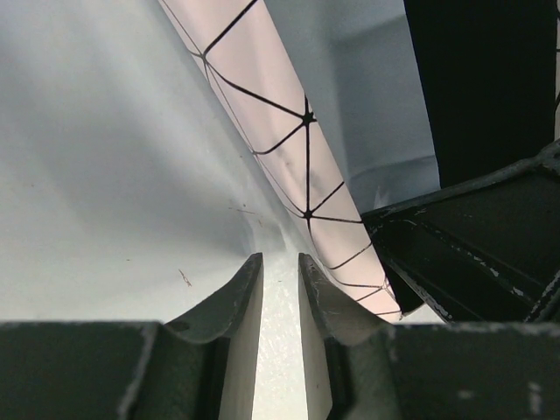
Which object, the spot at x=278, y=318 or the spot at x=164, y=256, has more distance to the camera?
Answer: the spot at x=278, y=318
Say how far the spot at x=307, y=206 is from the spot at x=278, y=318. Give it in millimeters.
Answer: approximately 81 mm
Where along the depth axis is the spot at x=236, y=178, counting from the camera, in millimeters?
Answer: approximately 137 mm
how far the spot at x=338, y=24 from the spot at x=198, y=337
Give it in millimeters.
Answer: approximately 117 mm
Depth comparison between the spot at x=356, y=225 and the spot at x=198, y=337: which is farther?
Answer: the spot at x=356, y=225
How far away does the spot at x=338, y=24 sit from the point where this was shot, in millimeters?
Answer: approximately 126 mm
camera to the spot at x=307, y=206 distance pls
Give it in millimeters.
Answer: approximately 121 mm
